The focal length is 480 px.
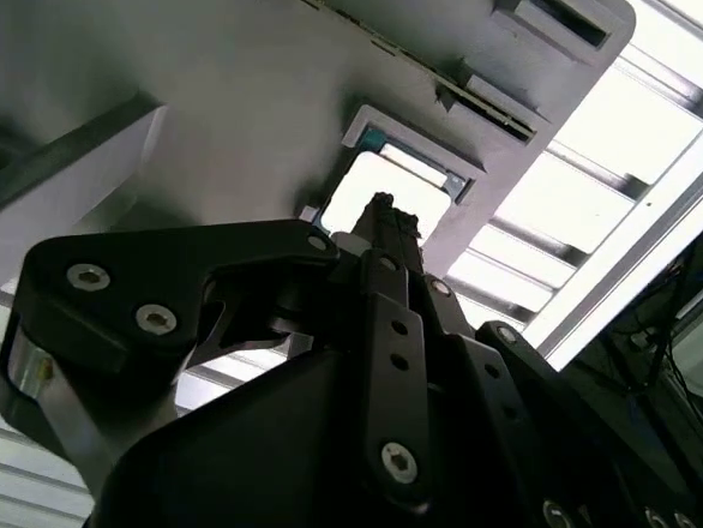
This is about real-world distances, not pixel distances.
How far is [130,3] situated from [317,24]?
2.69 inches

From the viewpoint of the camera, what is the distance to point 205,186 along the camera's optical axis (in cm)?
20.7

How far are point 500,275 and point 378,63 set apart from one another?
118 mm

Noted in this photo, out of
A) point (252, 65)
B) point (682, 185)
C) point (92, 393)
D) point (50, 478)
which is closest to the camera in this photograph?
point (92, 393)

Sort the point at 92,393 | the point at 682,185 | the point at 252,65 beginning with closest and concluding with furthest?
the point at 92,393 < the point at 252,65 < the point at 682,185

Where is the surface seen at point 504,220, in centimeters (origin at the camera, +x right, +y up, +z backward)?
(7.0, 2.0, -21.9)

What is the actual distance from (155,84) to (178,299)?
0.140 m

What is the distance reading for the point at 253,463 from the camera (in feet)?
0.202

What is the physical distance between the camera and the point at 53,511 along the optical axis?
0.360 m

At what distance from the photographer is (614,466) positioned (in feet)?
0.280

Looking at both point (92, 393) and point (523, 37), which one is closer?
point (92, 393)

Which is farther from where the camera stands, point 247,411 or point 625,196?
point 625,196

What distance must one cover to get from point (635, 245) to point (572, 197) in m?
0.043

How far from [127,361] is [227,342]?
0.037m

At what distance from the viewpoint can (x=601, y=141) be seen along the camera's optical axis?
0.197 meters

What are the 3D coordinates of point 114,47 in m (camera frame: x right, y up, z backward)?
(-0.090, 0.082, -0.178)

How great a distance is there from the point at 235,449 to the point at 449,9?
163 mm

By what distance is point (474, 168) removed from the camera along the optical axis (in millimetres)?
187

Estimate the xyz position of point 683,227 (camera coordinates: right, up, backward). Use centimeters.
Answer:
(15.2, 1.7, -21.7)

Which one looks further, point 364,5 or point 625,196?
point 625,196

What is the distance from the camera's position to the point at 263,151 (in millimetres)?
198

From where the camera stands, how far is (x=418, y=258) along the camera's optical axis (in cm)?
13.7

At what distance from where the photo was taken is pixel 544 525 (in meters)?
0.063
